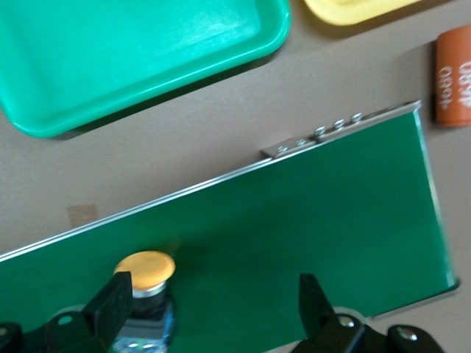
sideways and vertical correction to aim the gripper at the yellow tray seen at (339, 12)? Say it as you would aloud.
nine centimetres to the right, then eighteen centimetres up
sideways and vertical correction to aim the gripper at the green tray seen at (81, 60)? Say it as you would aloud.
thirteen centimetres to the left, then fifteen centimetres up
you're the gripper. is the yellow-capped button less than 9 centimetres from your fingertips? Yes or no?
yes
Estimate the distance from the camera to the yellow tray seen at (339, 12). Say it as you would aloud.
twenty-three centimetres
